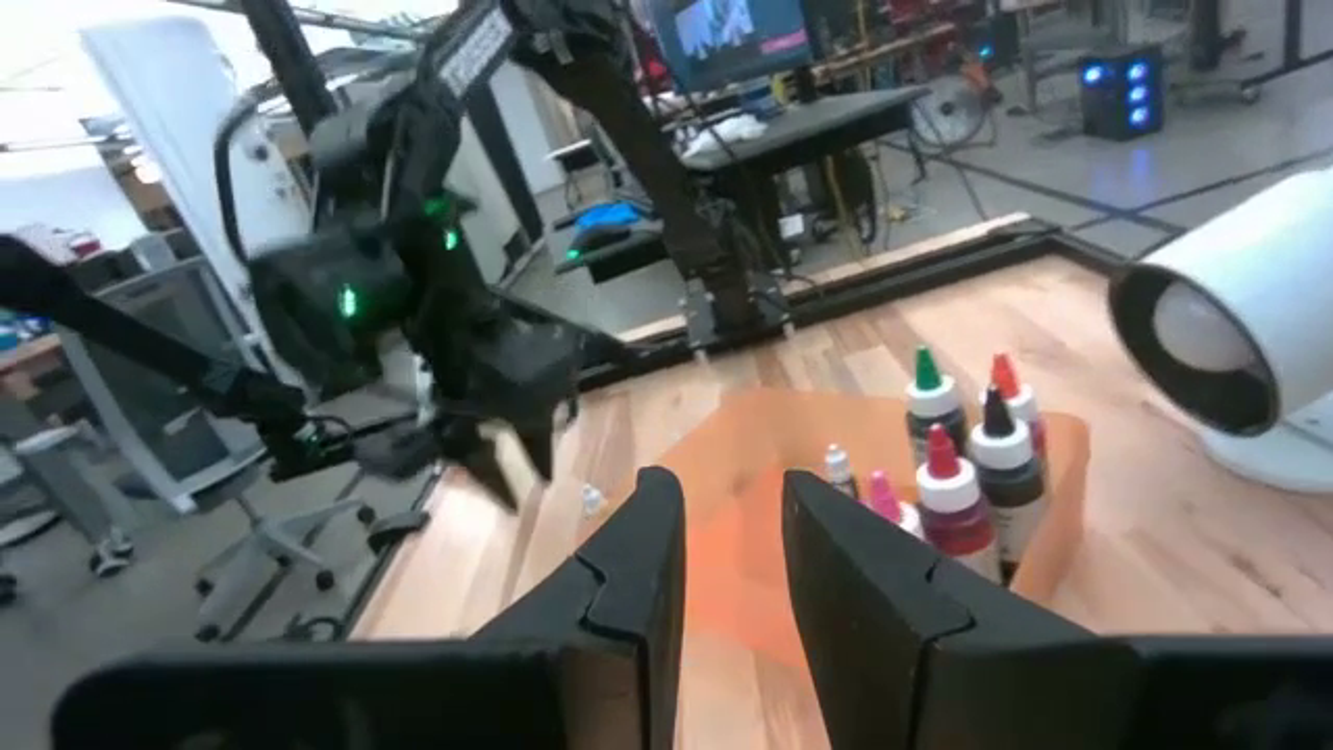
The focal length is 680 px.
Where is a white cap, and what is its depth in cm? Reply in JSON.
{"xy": [950, 496], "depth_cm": 31.1}
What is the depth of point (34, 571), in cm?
313.0
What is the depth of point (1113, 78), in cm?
383.4
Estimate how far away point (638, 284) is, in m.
1.291
